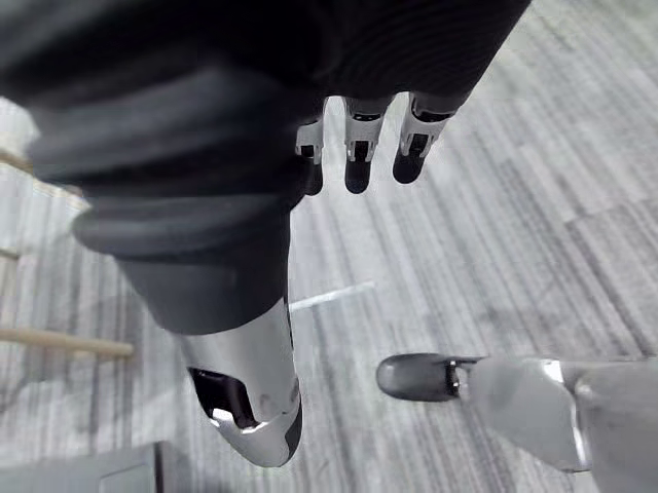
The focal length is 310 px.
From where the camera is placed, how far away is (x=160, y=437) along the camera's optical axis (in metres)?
0.555

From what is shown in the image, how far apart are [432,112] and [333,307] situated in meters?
0.465

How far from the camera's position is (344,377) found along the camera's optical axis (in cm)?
50.7

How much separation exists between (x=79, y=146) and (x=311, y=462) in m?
0.545

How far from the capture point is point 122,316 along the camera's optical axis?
0.674 meters

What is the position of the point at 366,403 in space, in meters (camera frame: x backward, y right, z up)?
(-0.485, 0.073, -0.227)

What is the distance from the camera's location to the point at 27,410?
2.209ft

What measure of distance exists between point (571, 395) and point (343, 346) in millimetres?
380

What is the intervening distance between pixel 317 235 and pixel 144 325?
406 mm

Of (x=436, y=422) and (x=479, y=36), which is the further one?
(x=436, y=422)

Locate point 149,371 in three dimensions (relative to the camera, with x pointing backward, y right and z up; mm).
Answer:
(-607, -333, -222)

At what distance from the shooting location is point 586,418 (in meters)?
0.151

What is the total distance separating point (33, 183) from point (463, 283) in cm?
128.5

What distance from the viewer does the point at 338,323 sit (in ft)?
1.777

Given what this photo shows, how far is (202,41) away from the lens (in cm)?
3.6

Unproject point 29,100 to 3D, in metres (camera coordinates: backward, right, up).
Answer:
(-0.047, -0.045, 0.024)

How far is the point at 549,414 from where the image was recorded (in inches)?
6.98

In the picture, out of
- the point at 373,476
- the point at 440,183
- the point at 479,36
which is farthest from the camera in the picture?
the point at 440,183

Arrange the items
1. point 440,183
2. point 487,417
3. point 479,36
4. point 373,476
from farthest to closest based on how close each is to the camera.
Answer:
point 440,183 → point 373,476 → point 487,417 → point 479,36

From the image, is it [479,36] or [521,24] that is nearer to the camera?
[479,36]

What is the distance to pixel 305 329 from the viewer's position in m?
0.554

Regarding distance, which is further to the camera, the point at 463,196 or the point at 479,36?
the point at 463,196
